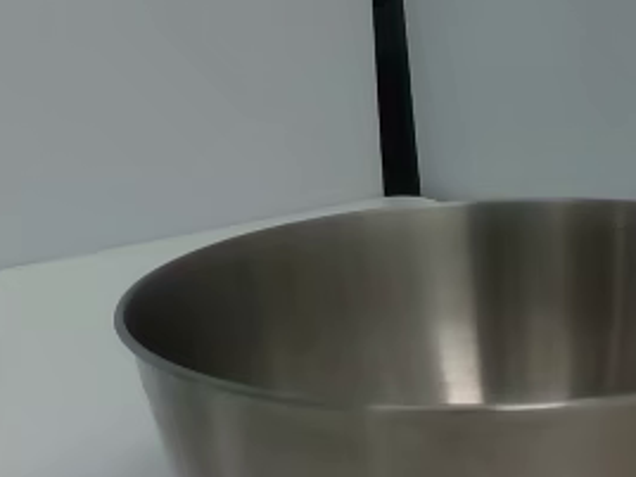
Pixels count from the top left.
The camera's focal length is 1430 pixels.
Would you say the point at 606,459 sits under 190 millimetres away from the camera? Nope.
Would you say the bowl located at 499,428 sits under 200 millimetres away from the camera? Nope.
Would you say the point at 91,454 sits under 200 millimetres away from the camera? Nope.
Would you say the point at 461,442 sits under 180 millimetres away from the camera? Nope.
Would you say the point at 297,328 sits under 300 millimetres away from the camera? Nope.
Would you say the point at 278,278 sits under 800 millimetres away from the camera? Yep.
